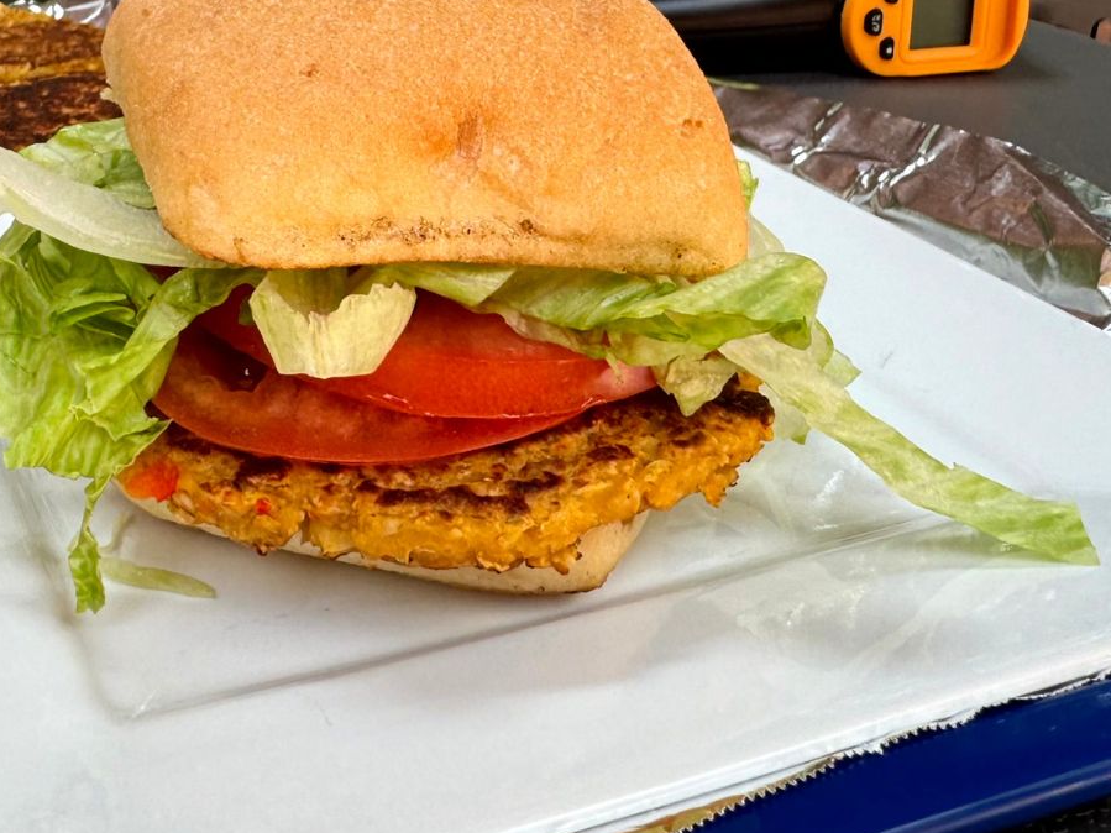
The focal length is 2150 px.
Distance of the orange digital thermometer at [857, 12] relative to the toasted bun at [420, 104]?
Options: 16.2 centimetres | 29.2 centimetres
Answer: 29.2 centimetres
What's the distance between the tomato slice at [461, 365] and the veggie burger sandwich at [401, 268]?
Options: 10.9 centimetres | 6.0 centimetres | 1.8 centimetres | 3.3 centimetres
Answer: 1.8 centimetres
From the spot at pixel [555, 646], how far is the spot at pixel [181, 460]?
Options: 12.2 centimetres | 22.0 centimetres | 6.7 centimetres | 3.7 centimetres
Answer: 6.7 centimetres
what is distance of the tomato slice at [461, 365] to the camera
Options: 33.7 centimetres | 83.1 centimetres | 52.9 centimetres
Answer: 33.7 centimetres
Need depth of the orange digital thermometer at [857, 12] from the camera.
Options: 38.4 centimetres | 59.5 centimetres | 24.8 centimetres | 92.1 centimetres
Answer: 59.5 centimetres
